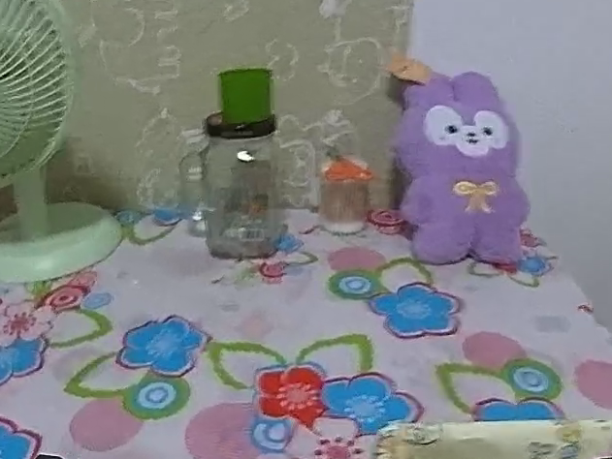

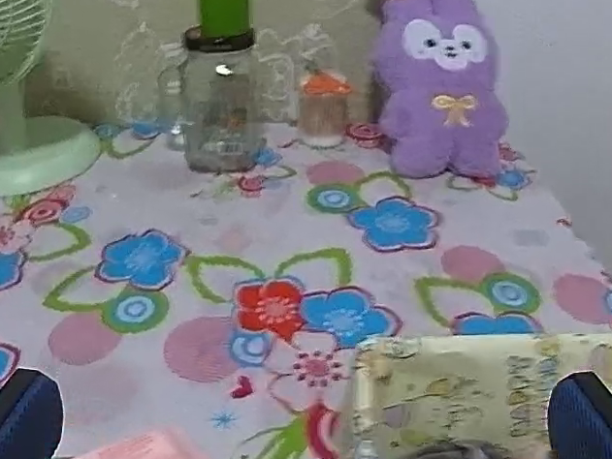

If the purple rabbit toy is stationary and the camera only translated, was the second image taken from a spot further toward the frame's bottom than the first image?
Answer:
yes
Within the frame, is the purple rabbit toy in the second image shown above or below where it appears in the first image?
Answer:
above
